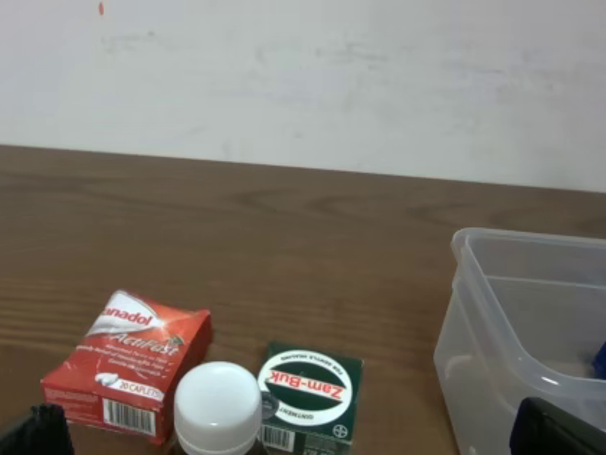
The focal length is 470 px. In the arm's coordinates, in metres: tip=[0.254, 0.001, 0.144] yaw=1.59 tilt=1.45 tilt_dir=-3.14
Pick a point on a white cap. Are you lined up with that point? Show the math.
White cap: pixel (216, 398)
Where the gripper would land if lowered vertically: below the picture
Gap right in the picture ≈ -0.016 m
Gap up in the picture ≈ 0.046 m
Picture right, in the arm's axes = (cos(yaw), sin(yaw)) = (cos(1.59), sin(1.59)) = (-0.019, 1.000)
Picture up, in the arm's axes = (-sin(yaw), cos(yaw)) = (-1.000, -0.019)
Move = gap right · picture right + gap up · picture up = -0.016 · (-0.019, 1.000) + 0.046 · (-1.000, -0.019) = (-0.046, -0.017) m
Target = tip + move = (0.254, 0.001) + (-0.046, -0.017) = (0.208, -0.016) m
Length of the move = √((-0.046)² + (-0.017)²) = 0.049 m
Lined up (within 0.02 m)? 0.049 ≥ 0.02, so no
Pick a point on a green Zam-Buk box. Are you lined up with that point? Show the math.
Green Zam-Buk box: pixel (307, 379)
Where the gripper would land if lowered vertically: below the picture
Gap right in the picture ≈ 0.031 m
Gap up in the picture ≈ 0.133 m
Picture right, in the arm's axes = (cos(yaw), sin(yaw)) = (cos(1.59), sin(1.59)) = (-0.019, 1.000)
Picture up, in the arm's axes = (-sin(yaw), cos(yaw)) = (-1.000, -0.019)
Move = gap right · picture right + gap up · picture up = 0.031 · (-0.019, 1.000) + 0.133 · (-1.000, -0.019) = (-0.134, 0.028) m
Target = tip + move = (0.254, 0.001) + (-0.134, 0.028) = (0.120, 0.029) m
Length of the move = √((-0.134)² + 0.028²) = 0.137 m
Lined up (within 0.02 m)? 0.137 ≥ 0.02, so no
